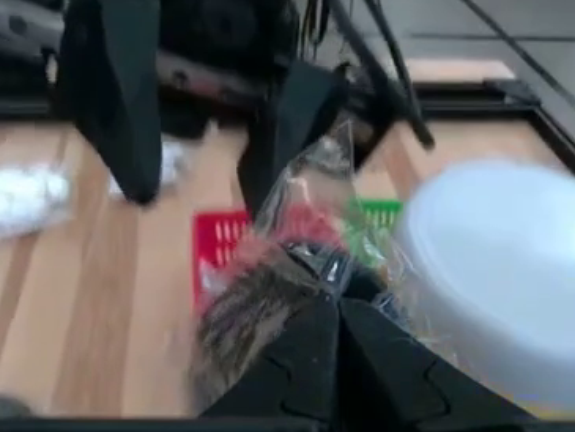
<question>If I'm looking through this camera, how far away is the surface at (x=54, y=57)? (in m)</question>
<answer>0.20 m</answer>
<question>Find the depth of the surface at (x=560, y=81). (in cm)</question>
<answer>285 cm</answer>
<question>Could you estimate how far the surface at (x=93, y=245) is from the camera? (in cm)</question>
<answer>46 cm</answer>
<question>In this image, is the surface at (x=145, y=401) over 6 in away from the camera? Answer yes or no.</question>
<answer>Yes</answer>
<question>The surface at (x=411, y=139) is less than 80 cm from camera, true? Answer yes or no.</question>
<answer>Yes</answer>
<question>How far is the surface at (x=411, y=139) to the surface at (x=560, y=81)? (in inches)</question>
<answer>106 in</answer>
